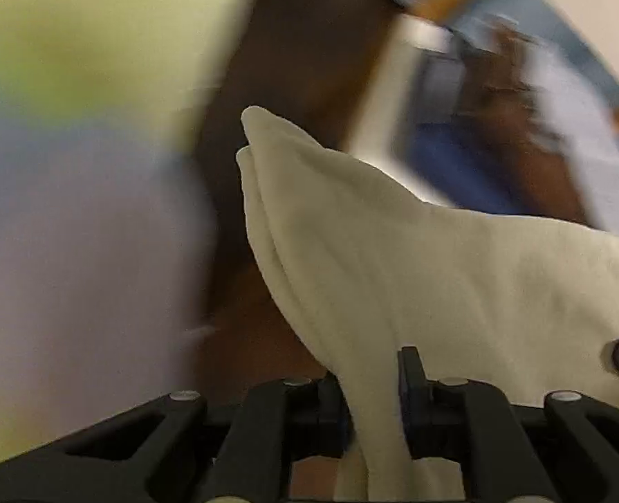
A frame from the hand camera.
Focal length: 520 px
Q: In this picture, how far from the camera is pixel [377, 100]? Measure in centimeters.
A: I'd estimate 46.4 centimeters.
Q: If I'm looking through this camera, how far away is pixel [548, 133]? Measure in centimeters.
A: 39.5 centimeters, roughly.
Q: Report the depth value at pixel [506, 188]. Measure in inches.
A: Its depth is about 17.2 inches.
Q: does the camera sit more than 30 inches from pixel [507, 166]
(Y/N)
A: N
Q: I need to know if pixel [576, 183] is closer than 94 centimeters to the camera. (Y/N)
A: Y
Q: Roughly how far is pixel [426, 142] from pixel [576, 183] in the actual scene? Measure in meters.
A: My estimate is 0.146 meters.
